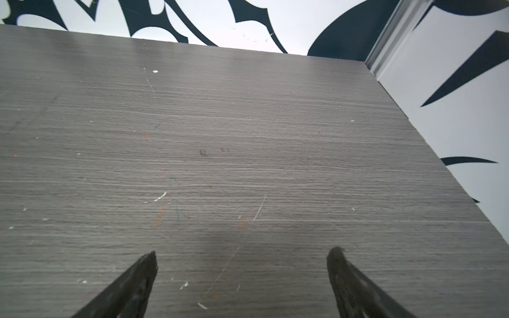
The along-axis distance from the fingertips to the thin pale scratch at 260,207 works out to 2.8 in.
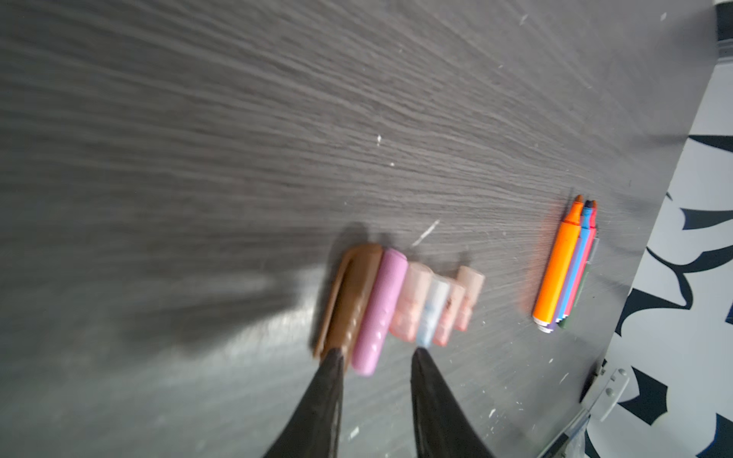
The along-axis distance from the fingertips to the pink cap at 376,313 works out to 1.1 in.
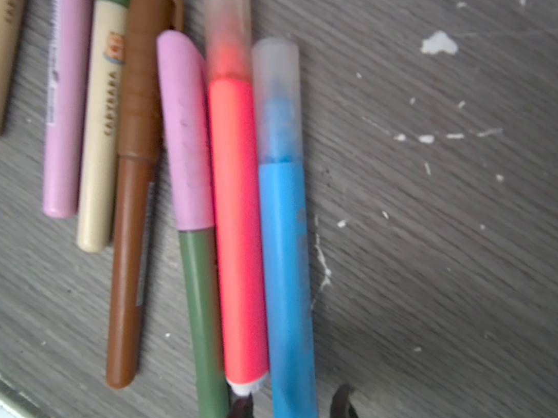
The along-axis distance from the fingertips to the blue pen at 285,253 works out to 1.3 in.
